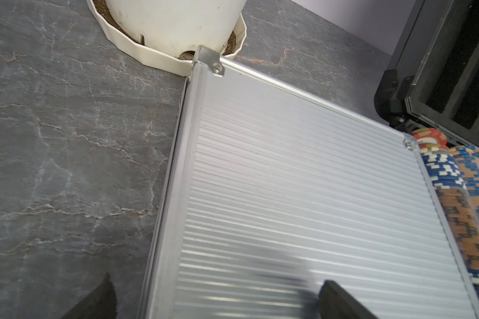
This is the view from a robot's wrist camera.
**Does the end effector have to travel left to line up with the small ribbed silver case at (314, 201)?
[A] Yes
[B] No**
[B] No

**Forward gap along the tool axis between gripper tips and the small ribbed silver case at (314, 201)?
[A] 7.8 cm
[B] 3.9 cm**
[B] 3.9 cm

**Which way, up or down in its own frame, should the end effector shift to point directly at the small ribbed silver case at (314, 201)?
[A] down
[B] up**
[B] up

